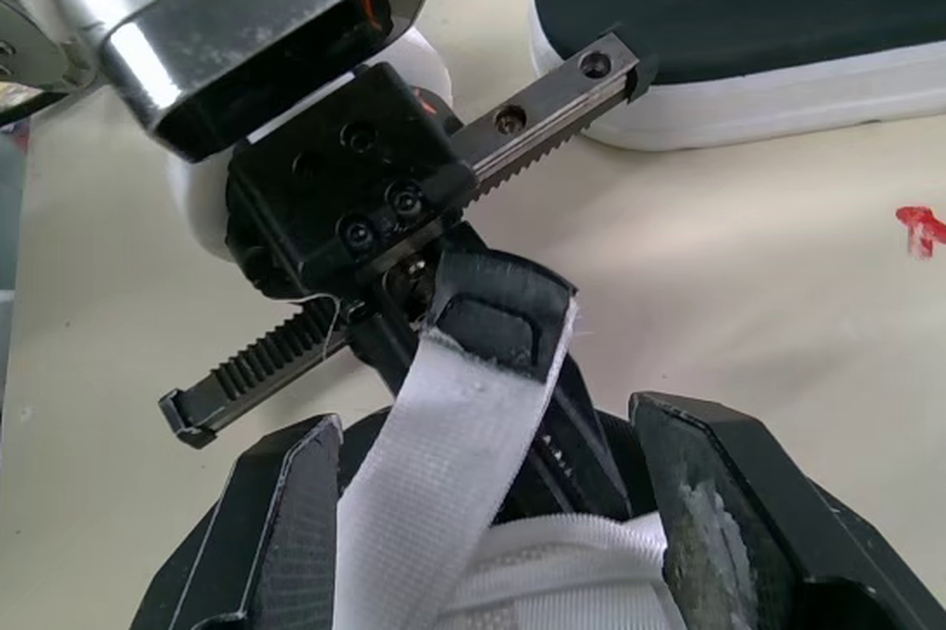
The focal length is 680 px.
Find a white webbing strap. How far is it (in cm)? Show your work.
Location: (415, 511)
Edges: (353, 481), (477, 542)
Span in the image = √((477 − 353)² + (542 − 481)²) = 138 px
True span ≈ 2.3 cm
Depth = focal length × true span ÷ span in the image = 680 × 2.3 ÷ 138 = 11.3 cm
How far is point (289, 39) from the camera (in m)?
0.073
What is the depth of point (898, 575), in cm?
6.2
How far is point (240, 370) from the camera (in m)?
0.142
